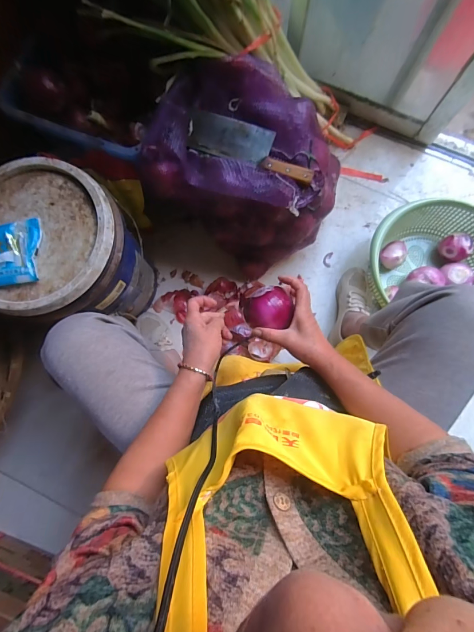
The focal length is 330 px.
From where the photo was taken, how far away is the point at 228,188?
26.42 inches

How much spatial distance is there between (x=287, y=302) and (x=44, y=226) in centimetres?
48.0

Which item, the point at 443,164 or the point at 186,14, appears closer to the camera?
the point at 186,14

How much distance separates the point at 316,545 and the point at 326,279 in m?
0.794

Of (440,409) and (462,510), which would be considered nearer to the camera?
(462,510)

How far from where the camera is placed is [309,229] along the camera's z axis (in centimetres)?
80.3

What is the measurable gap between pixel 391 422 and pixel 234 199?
1.664 ft

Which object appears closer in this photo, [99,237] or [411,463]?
[411,463]

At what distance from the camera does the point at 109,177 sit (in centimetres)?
79.8

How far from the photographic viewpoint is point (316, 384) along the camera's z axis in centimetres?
49.1

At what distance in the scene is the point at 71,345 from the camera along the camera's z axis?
19.33 inches

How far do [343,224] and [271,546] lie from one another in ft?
3.026

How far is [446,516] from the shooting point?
0.233 m

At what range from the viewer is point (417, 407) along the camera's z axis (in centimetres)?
48.4

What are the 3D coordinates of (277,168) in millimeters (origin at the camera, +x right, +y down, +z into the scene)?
(86, -310, 691)

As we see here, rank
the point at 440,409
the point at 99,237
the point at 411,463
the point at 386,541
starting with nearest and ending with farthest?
the point at 386,541 → the point at 411,463 → the point at 440,409 → the point at 99,237

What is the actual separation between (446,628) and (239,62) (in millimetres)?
860

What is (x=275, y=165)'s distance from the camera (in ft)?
2.273

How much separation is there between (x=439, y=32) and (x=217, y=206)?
0.638m

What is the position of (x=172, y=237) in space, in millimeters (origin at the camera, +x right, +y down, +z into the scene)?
(-200, -242, 1008)

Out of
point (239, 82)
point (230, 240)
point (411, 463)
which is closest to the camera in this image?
point (411, 463)

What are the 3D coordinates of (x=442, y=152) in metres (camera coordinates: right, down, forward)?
(0.627, -0.499, 1.003)

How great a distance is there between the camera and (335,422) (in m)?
0.335
